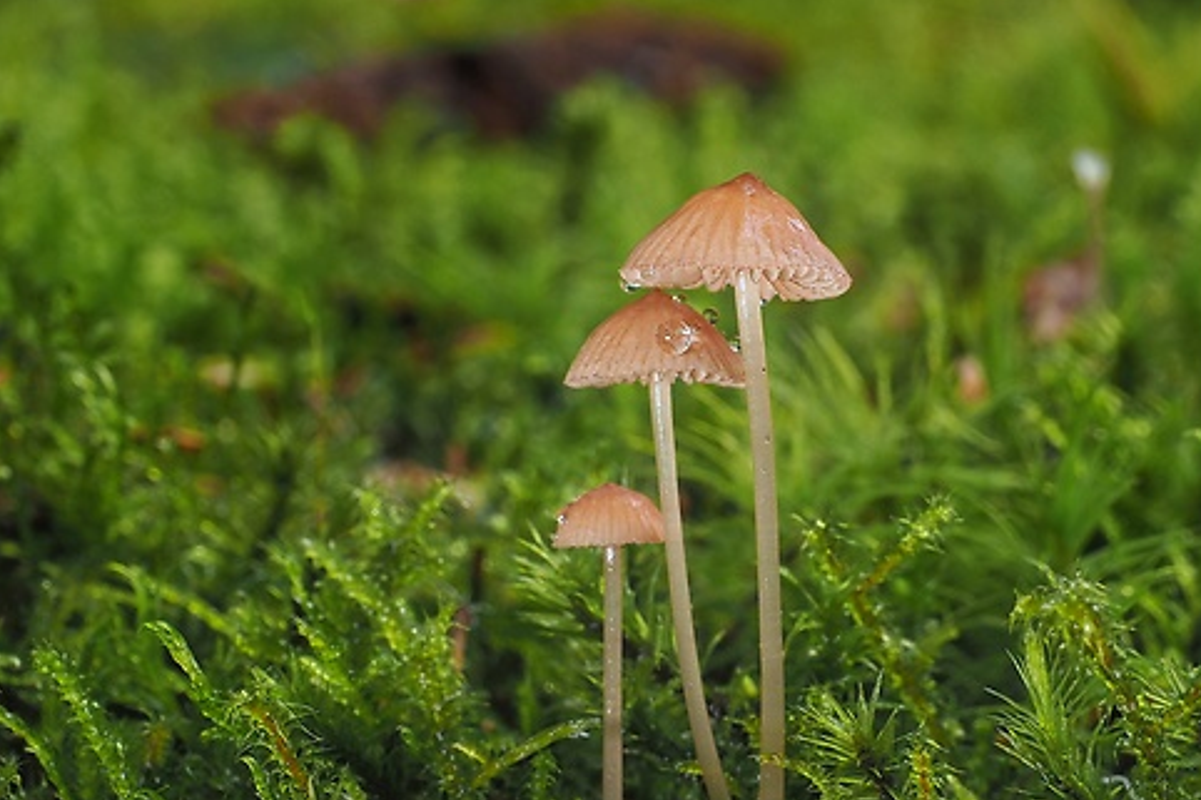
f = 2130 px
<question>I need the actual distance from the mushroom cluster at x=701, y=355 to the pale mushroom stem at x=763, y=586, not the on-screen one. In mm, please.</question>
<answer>Best guess: 14 mm.</answer>
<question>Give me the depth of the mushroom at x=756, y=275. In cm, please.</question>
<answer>12.5 cm, roughly.</answer>
